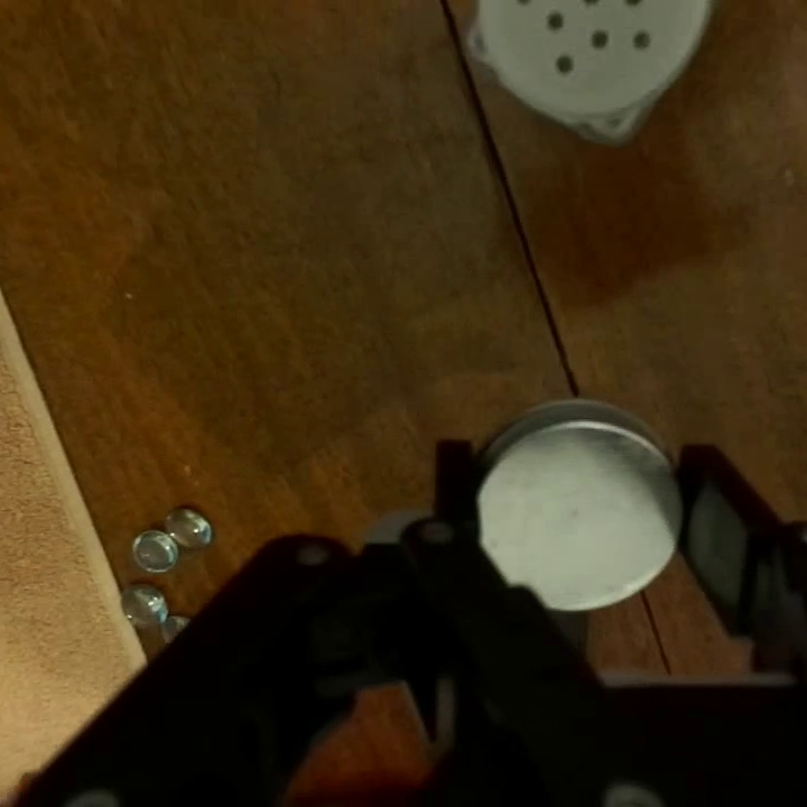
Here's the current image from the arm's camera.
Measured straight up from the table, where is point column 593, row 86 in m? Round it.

Point column 593, row 86 is 0.11 metres above the table.

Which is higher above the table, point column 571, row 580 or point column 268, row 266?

The one that's higher is point column 571, row 580.

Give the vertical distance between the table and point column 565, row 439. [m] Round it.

Point column 565, row 439 is 0.12 metres above the table.

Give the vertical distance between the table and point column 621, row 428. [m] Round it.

Point column 621, row 428 is 0.12 metres above the table.

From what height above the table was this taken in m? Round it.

The lens's height over the table is 0.27 metres.

